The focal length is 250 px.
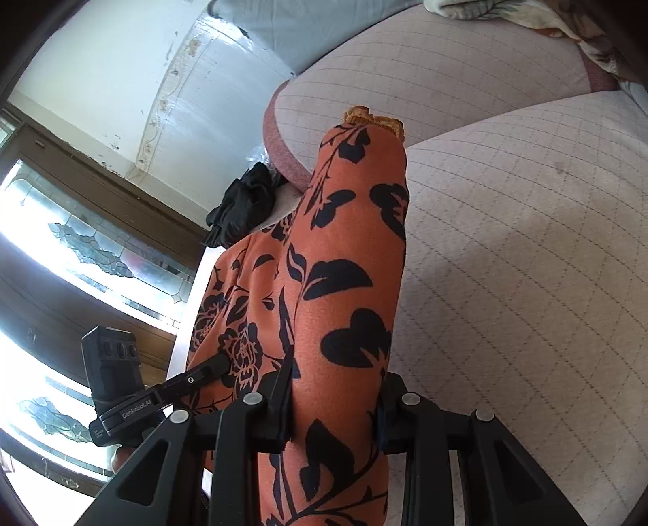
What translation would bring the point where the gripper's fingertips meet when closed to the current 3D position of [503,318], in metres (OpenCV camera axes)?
(0.148, -0.006, 0.044)

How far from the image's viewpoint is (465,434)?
0.062 m

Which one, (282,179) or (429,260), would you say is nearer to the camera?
(429,260)

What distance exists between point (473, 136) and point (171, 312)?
1.271m

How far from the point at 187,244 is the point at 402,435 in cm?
130.8

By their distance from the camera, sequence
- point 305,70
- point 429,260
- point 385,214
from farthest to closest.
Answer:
point 305,70 > point 429,260 > point 385,214

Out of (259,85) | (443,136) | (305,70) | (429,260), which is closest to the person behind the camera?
(429,260)

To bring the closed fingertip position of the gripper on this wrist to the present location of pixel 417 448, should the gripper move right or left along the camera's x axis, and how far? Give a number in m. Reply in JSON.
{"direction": "right", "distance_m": 0.024}

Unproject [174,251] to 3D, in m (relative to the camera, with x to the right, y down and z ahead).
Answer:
(-0.761, -0.155, 1.060)

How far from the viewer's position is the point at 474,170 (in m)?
0.261

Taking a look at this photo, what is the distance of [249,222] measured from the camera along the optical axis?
612mm

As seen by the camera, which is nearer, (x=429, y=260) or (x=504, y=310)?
(x=504, y=310)

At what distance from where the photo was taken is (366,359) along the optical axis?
8.4cm

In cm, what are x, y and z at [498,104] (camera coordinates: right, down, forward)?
(30.6, -32.2, 28.0)

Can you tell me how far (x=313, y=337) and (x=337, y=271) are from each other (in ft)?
0.086

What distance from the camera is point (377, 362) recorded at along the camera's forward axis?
0.085 m

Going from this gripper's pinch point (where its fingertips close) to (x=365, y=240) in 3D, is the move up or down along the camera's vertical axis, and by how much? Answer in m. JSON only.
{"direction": "up", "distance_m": 0.053}

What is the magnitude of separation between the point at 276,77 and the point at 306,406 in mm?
865

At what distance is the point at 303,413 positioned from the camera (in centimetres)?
7.9

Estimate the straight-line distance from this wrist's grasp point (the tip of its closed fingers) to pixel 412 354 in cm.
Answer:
12.3

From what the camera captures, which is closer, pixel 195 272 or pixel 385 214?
pixel 385 214

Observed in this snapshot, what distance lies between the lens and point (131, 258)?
2.853 ft

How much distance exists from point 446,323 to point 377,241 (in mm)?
154

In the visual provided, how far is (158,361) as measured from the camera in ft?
2.941

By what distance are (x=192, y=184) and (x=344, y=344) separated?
4.279ft

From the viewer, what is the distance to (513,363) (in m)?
0.151

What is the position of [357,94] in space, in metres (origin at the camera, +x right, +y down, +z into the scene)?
(0.055, -0.363, 0.377)
